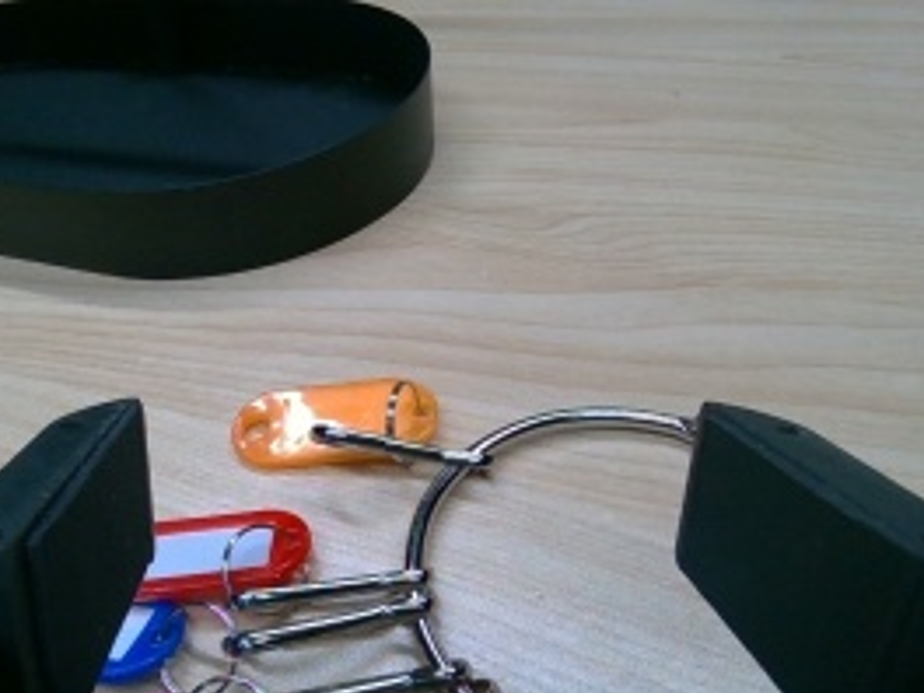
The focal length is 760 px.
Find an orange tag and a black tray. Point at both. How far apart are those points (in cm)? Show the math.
Orange tag: at (383, 407), depth ≈ 17.1 cm
Black tray: at (138, 138), depth ≈ 30.7 cm
Offset in the image plane ≈ 14.5 cm
Depth offset = 30.7 - 17.1 = 13.6 cm
Straight-line distance = sqrt(offset in the image plane^2 + depth offset^2) = sqrt(14.5^2 + 13.6^2) = 19.9 cm
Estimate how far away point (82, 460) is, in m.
0.080
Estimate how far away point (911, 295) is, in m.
0.188
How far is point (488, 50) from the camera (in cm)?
33.2
